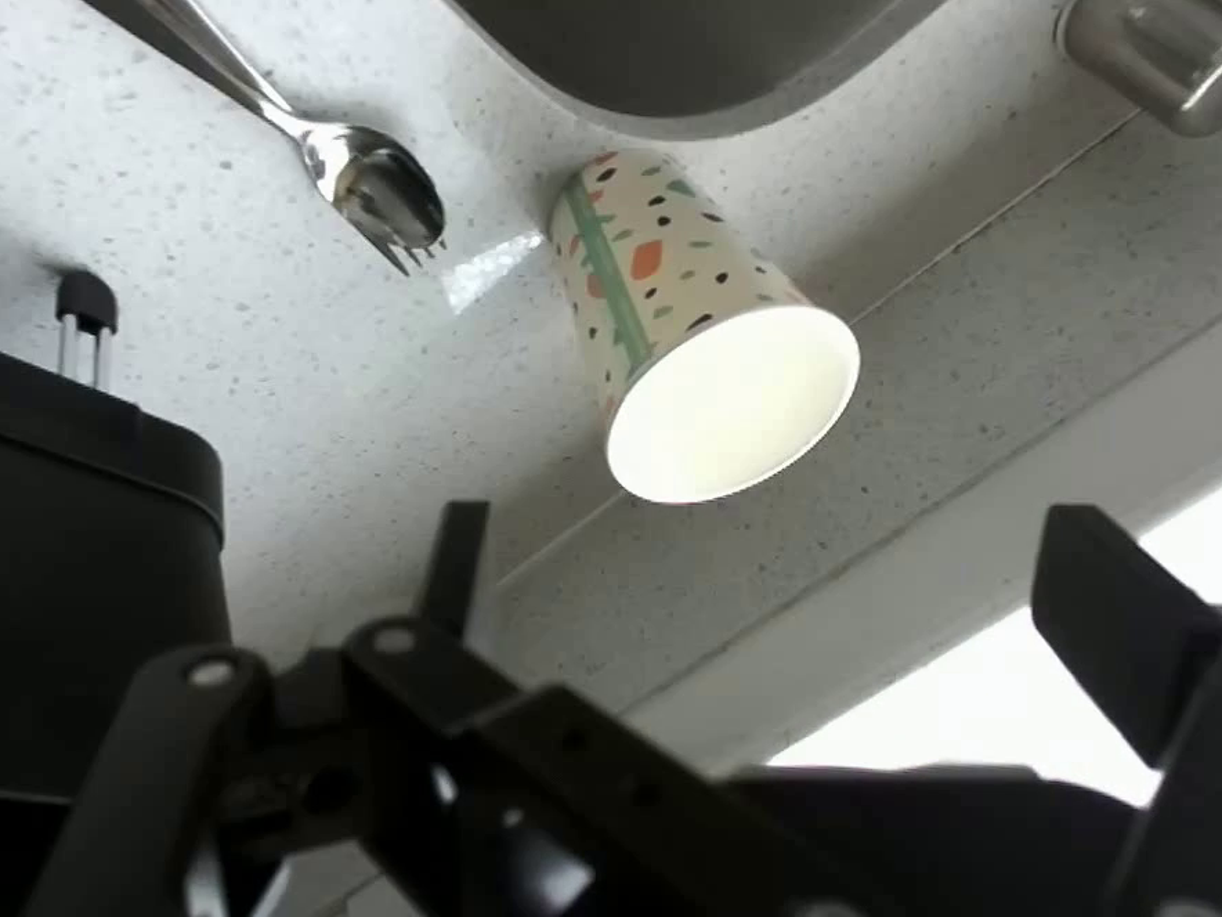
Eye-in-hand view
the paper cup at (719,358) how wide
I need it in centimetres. 7.0 centimetres
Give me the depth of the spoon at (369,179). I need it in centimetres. 32.9 centimetres
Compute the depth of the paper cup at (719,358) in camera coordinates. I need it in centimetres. 31.2 centimetres
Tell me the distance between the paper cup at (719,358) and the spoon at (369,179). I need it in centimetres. 12.7 centimetres
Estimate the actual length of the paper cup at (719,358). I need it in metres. 0.122 metres
